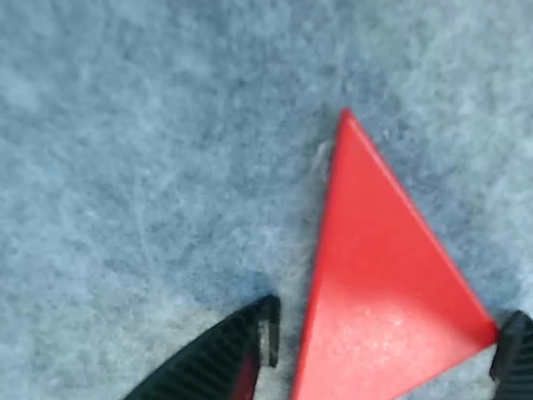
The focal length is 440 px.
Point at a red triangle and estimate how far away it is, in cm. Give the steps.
Location: (394, 315)
Edges: (312, 282), (485, 312)
Apparent size = sqrt((485 - 312)^2 + (312 - 282)^2) = 176 px
Real size: about 4.4 cm
Distance from the camera = focal length * real size / apparent size = 440 * 4.4 / 176 = 11.0 cm
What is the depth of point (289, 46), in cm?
9.3
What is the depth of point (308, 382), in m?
0.116
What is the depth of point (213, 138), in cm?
10.0
